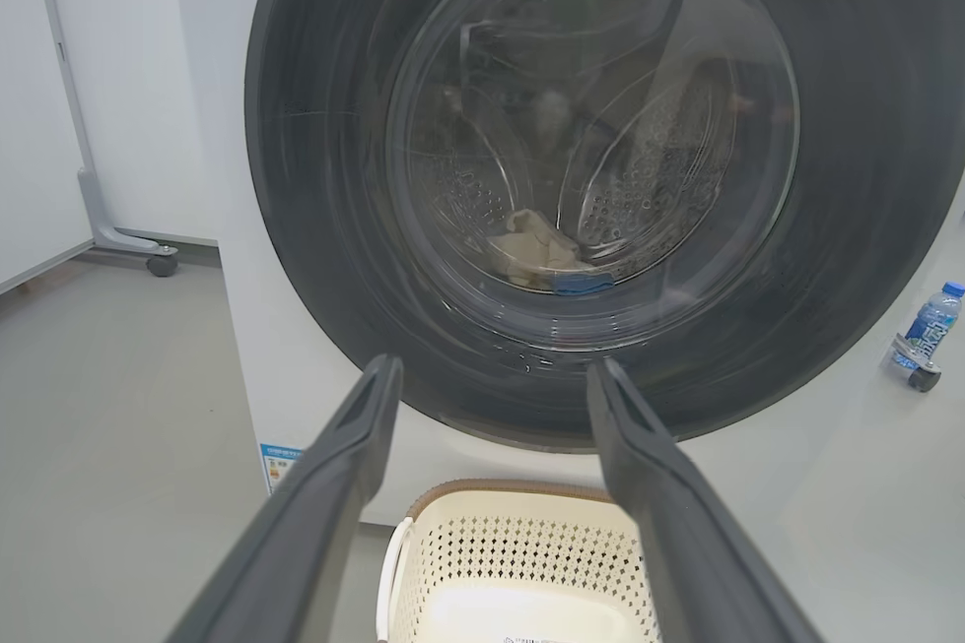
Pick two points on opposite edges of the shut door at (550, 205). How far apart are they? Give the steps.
True span ≈ 47.0 cm
Opposite edges: (258, 205), (949, 205)
Apparent span = 949 − 258 = 691 px
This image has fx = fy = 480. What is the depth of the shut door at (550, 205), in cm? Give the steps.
Depth = focal length × true span / apparent span = 480 × 47.0 / 691 = 32.6 cm
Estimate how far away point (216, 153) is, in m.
0.373
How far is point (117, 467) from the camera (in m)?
0.642
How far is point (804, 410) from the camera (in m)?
0.446
